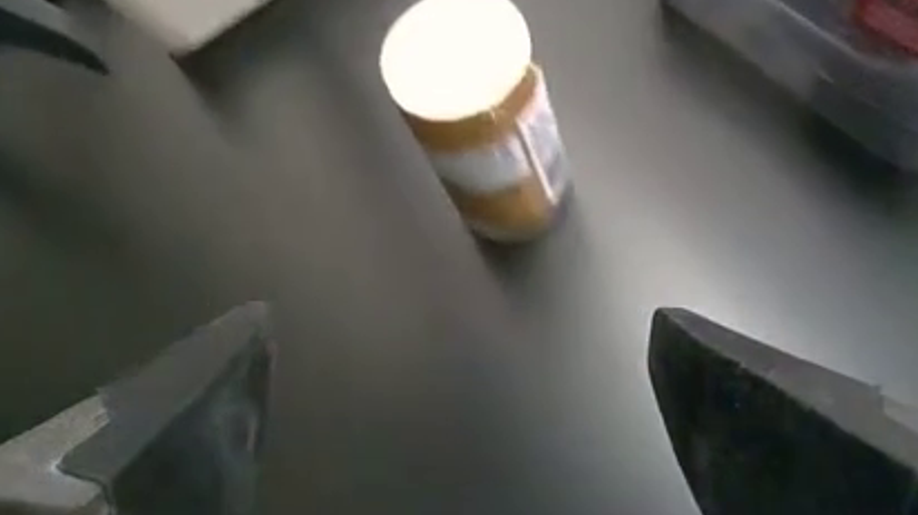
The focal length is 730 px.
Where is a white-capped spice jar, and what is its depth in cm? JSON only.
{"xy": [464, 81], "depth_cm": 26.5}
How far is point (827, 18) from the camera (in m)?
0.354
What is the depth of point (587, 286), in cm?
33.3
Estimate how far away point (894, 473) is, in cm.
6.2
